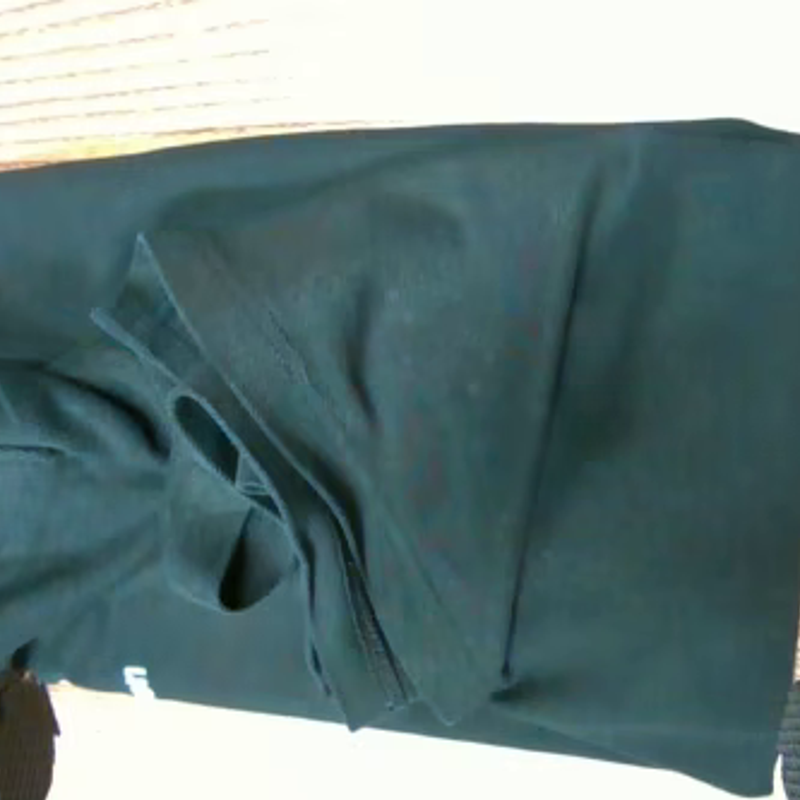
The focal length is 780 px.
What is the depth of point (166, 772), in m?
0.34
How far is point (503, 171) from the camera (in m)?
0.22
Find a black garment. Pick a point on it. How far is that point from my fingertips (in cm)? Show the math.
Where the fingertips would meet: at (414, 715), depth ≈ 9.5 cm
Black garment: at (330, 409), depth ≈ 23.3 cm
Forward = object depth − fingertip depth = 23.3 − 9.5 = 13.8 cm
Right of the fingertips ≈ -2.5 cm
Down from the fingertips ≈ -4.1 cm
Distance = √(forward² + right² + down²) = √(13.8² + (-2.5)² + (-4.1)²) = 14.6 cm
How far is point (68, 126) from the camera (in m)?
0.27
